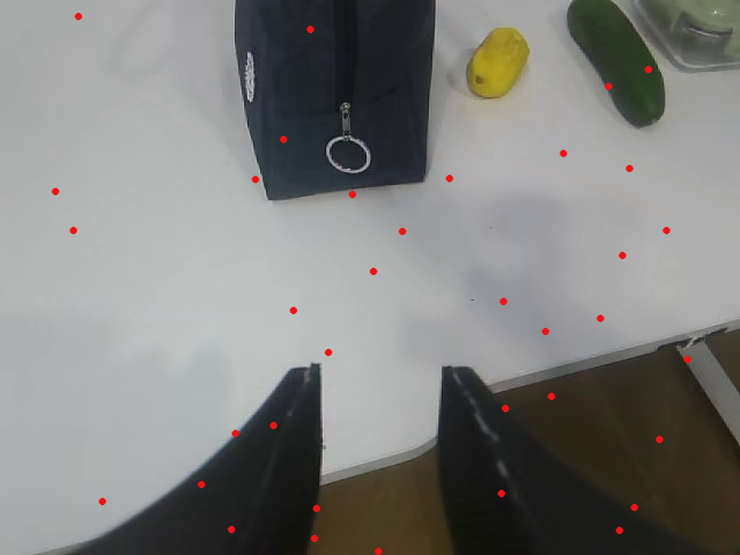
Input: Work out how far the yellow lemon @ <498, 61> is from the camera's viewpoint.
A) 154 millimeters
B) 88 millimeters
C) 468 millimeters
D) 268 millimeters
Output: C
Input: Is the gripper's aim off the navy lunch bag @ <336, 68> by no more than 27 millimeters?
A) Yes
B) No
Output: B
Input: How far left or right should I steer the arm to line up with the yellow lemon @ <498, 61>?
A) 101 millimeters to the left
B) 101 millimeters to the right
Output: B
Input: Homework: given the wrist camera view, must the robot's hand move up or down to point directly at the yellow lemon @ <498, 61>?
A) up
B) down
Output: A
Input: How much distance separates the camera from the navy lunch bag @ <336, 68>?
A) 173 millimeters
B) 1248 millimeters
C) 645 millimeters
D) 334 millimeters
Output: D
